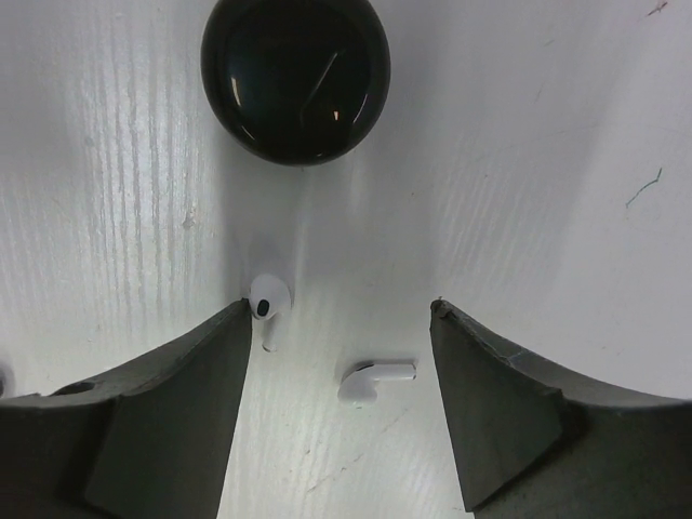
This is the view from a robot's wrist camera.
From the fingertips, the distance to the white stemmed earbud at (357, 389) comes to 0.041m.
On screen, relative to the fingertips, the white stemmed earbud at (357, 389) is lower.
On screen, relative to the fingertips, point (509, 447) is lower.
